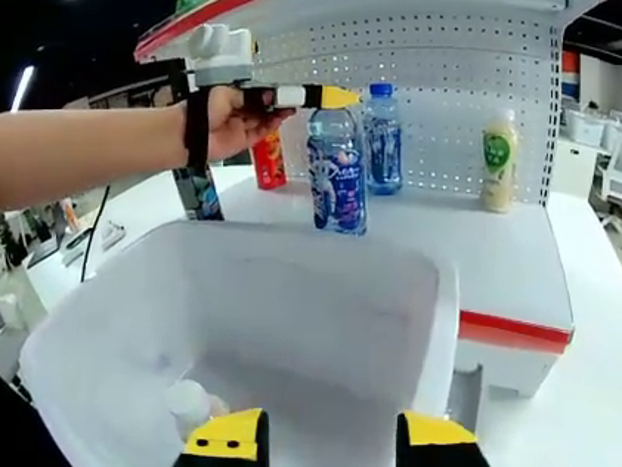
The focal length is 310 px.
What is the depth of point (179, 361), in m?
0.447
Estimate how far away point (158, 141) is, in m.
0.253
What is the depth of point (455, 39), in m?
0.420
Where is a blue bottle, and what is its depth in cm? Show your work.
Pixel: (337, 158)
Opposite edges: (309, 174), (364, 170)
Size in pixels = sqrt((364 - 309)^2 + (174 - 170)^2) = 55 px
Real size: about 6.6 cm
Depth = focal length * real size / size in pixels = 310 * 6.6 / 55 = 37.2 cm
